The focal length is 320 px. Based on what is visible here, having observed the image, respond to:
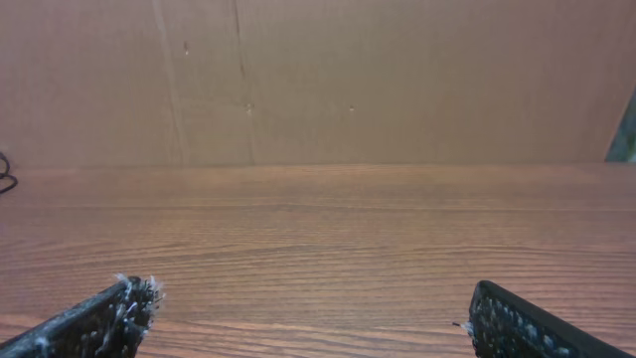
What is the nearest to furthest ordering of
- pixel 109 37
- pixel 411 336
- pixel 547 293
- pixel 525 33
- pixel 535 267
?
pixel 411 336 < pixel 547 293 < pixel 535 267 < pixel 525 33 < pixel 109 37

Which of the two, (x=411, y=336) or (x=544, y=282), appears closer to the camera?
(x=411, y=336)

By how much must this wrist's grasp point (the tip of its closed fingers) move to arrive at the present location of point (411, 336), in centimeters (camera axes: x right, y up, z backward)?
(8.8, -10.9, -19.5)

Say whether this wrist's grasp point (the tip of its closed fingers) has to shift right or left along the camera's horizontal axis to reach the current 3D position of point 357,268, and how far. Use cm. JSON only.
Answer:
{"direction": "right", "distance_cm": 4.9}

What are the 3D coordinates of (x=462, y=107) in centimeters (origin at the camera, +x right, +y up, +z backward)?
(26.8, 12.7, -58.3)

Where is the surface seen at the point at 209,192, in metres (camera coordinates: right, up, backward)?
(-0.183, -0.025, -0.557)

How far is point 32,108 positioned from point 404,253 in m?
0.753

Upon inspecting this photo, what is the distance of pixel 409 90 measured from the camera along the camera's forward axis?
0.577 m

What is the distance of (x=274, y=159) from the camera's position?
650 millimetres

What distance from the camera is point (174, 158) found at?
66.4 centimetres

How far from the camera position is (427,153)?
2.050 feet

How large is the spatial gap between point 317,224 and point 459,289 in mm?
197

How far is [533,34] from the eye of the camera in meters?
0.525

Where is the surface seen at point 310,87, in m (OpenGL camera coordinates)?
(-0.008, 0.165, -0.585)

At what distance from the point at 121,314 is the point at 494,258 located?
0.400 metres

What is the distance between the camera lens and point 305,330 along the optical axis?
0.300m

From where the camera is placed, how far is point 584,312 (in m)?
0.304

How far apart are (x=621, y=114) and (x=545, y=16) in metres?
0.238

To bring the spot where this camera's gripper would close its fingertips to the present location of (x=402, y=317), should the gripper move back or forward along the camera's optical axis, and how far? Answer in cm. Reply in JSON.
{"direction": "forward", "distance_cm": 21.4}

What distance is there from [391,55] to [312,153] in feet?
0.752

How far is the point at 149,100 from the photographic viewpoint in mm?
616

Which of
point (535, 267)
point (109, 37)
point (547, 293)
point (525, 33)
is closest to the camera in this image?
point (547, 293)

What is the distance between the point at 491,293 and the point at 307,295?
275 mm

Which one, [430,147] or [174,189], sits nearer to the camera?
[174,189]

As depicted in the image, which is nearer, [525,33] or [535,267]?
[535,267]

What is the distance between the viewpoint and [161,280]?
14.43 inches

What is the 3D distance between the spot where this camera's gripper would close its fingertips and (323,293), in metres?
0.261
